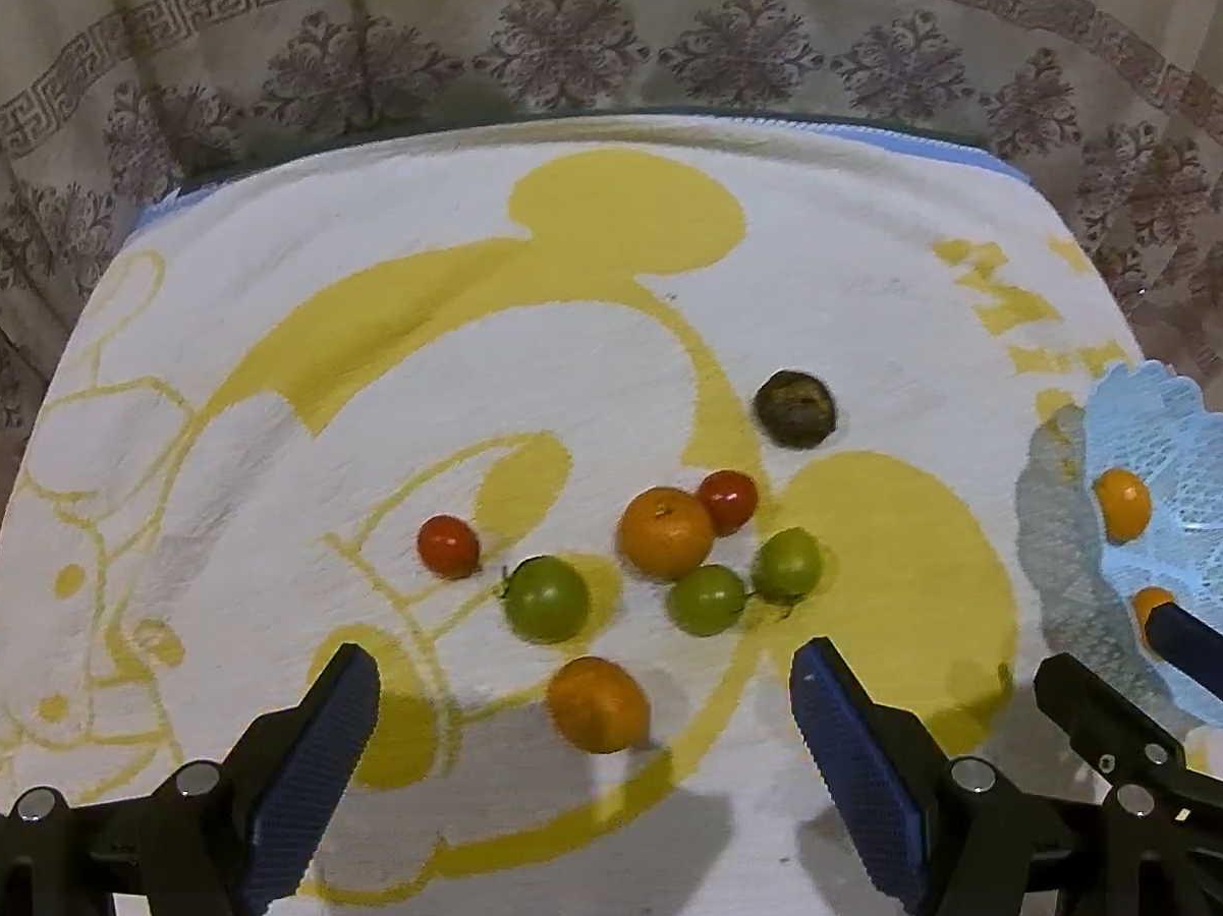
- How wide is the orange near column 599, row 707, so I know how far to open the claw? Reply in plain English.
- That'd be about 1.3 inches.
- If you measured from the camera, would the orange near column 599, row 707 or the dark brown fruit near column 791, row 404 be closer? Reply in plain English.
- I'd say the orange.
